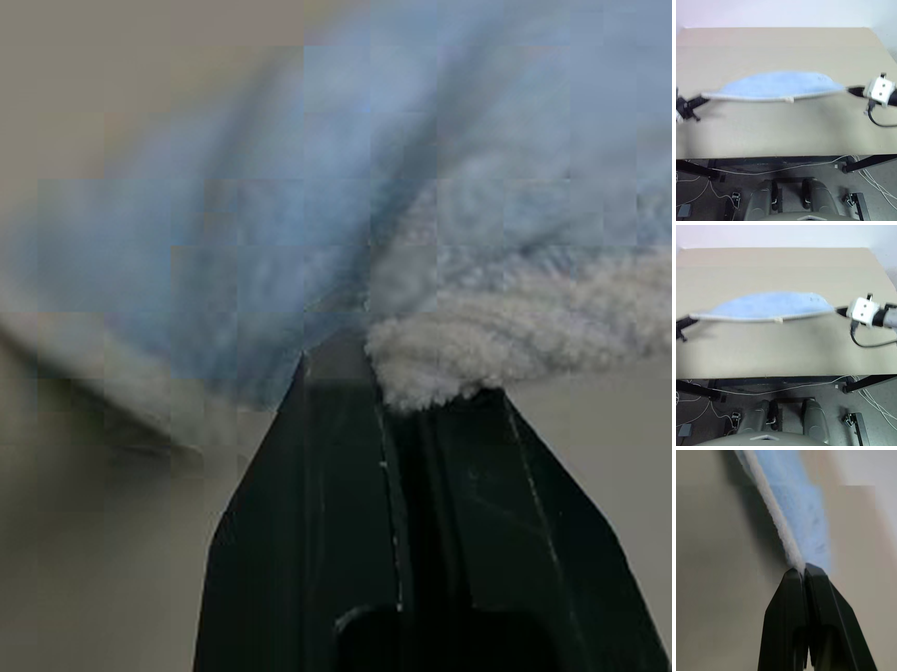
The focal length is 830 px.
Is the spot at (500, 481) more than 4 cm from where the picture was taken?
1. Yes
2. No
Answer: 1
Given 3 cm, is the spot at (521, 367) nearer the camera than that?
1. Yes
2. No
Answer: 2
Compute the norm of the vector from the spot at (417, 339) to the spot at (618, 600).
Answer: 2.7 cm
What distance is there between the spot at (3, 400) and the spot at (521, 367)?
1. 28.9 cm
2. 13.9 cm
Answer: 2
Which has the larger depth value, the spot at (5, 429) or the spot at (396, 444)?
1. the spot at (5, 429)
2. the spot at (396, 444)
Answer: 1
The spot at (417, 339) is how far from the camera?
1. 11.7 cm
2. 5.0 cm
3. 7.6 cm
Answer: 3
Estimate depth: the spot at (3, 400).
1. 32.7 cm
2. 107.1 cm
3. 18.1 cm
4. 59.2 cm
Answer: 3
